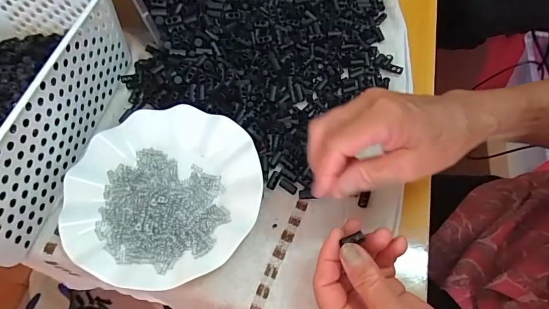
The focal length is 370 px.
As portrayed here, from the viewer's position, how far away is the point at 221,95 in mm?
401

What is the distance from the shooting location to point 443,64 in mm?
720

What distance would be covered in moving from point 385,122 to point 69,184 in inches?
11.69

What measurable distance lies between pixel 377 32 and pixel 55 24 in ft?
1.31

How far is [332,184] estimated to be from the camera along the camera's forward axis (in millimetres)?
279

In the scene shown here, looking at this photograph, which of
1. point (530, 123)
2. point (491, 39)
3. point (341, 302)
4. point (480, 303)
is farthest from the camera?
point (491, 39)

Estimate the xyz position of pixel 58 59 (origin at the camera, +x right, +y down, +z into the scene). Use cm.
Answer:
(-19.0, -8.4, 32.3)

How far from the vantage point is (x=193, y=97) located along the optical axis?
1.297 ft

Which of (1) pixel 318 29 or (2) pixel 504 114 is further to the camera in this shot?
(1) pixel 318 29

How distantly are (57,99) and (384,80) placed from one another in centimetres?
34.2

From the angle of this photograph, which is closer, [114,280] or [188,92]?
[114,280]

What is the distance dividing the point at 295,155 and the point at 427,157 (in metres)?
0.14

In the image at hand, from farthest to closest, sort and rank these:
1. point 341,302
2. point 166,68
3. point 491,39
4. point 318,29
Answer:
point 491,39 > point 318,29 > point 166,68 > point 341,302

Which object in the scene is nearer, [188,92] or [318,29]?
[188,92]

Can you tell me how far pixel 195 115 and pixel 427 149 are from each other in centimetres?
23.7

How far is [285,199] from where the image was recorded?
36.4cm

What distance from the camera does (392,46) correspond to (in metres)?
0.46

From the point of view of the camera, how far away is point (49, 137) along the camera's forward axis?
33.2 cm

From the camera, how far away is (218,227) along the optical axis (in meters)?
0.34

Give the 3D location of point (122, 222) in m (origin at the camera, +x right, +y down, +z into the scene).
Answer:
(-0.142, 0.063, 0.342)

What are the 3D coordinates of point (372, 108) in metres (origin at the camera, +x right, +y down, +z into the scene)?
(0.070, -0.033, 0.263)

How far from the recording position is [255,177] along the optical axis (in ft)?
1.17

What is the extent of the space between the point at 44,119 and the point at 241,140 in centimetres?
17.6
